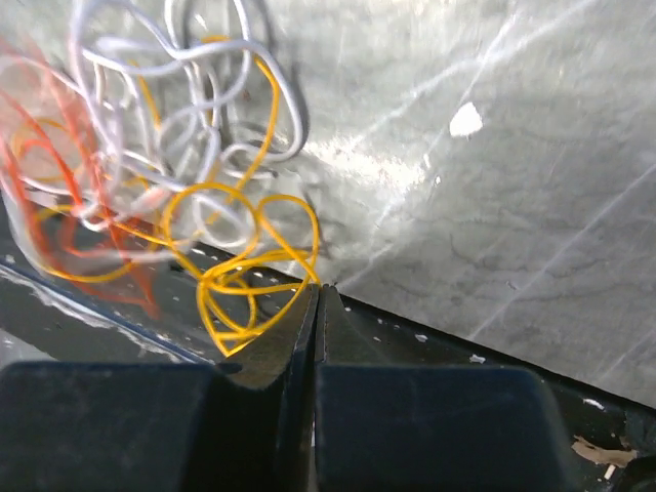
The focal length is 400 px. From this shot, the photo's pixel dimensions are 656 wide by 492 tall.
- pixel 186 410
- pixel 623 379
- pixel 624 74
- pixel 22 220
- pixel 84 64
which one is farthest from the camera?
pixel 22 220

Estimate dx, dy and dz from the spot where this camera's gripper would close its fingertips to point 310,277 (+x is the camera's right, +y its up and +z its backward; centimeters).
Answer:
(-0.5, 0.5, -1.2)

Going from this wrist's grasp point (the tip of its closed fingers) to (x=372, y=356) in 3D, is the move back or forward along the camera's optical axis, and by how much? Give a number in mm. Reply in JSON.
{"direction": "back", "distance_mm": 66}

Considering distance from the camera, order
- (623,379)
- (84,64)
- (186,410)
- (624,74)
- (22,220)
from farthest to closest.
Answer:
(22,220)
(84,64)
(623,379)
(624,74)
(186,410)

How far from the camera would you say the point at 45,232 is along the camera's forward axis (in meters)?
0.232

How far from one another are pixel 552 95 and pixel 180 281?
0.170 meters

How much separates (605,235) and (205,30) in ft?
0.496

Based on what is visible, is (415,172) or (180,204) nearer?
(415,172)

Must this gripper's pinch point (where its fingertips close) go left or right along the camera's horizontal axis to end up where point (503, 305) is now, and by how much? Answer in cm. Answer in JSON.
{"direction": "right", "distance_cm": 6.1}

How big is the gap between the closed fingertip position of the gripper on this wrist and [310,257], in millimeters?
18

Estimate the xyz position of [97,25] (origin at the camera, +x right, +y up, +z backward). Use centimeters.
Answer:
(-10.0, 9.2, -16.8)

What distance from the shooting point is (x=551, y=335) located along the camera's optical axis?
0.131 metres

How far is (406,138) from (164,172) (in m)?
0.109

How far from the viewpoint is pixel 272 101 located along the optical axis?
145 mm

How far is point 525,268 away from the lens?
5.03 inches

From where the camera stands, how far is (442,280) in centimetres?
14.0

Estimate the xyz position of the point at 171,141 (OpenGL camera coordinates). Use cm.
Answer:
(-6.9, 4.3, -17.0)

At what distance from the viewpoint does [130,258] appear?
206mm

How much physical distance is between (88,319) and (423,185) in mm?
206

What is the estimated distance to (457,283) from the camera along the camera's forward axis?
5.46 inches

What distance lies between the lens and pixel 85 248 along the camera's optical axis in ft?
0.719

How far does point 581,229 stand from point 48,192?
25.1 cm

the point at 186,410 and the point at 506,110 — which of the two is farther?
the point at 506,110

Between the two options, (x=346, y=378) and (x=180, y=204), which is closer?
(x=346, y=378)

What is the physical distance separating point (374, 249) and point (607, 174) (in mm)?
75

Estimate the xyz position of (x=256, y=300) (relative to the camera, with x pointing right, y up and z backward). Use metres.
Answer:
(-0.035, -0.025, -0.176)

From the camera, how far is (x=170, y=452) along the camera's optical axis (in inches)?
1.16
